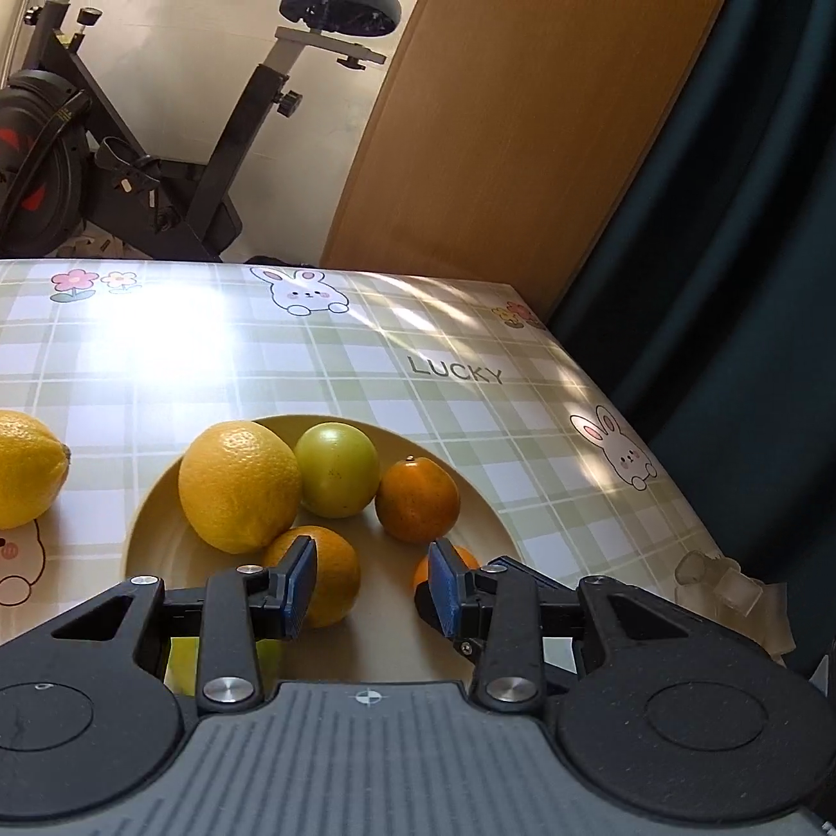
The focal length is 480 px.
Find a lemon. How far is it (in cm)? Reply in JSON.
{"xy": [2, 462], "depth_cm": 15.7}
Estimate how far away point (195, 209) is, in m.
0.860
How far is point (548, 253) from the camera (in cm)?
53.7
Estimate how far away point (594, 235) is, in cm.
50.7
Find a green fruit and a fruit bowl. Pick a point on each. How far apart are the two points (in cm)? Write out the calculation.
Green fruit: pixel (338, 460), depth ~ 22.3 cm
Fruit bowl: pixel (381, 642), depth ~ 20.8 cm
Difference in the image plane ~ 8.7 cm
Depth difference = 22.3 - 20.8 = 1.5 cm
Straight-line distance = sqrt(difference in the image plane**2 + depth difference**2) = sqrt(8.7**2 + 1.5**2) = 8.8 cm
